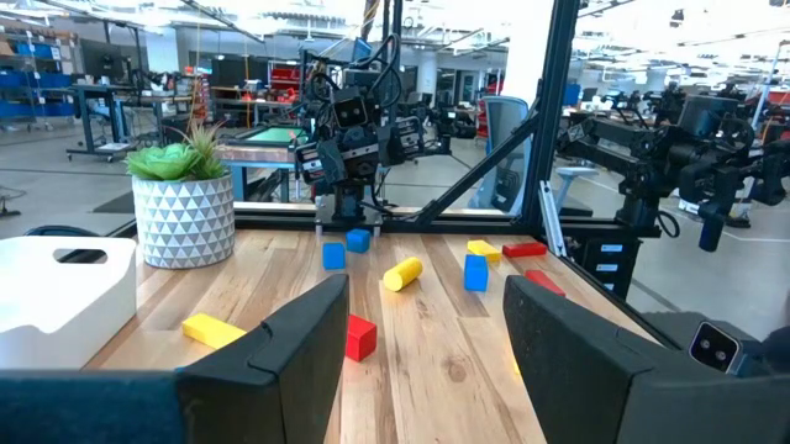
Query: How far forward of the tool tip is the red block @ x=361, y=339, along the tool axis in mm?
Result: approximately 235 millimetres
Query: Up or down in my own frame, to aim at the red block @ x=361, y=339?
Result: down
Query: Gripper needs to go left or right to reach the red block @ x=361, y=339?
Result: left
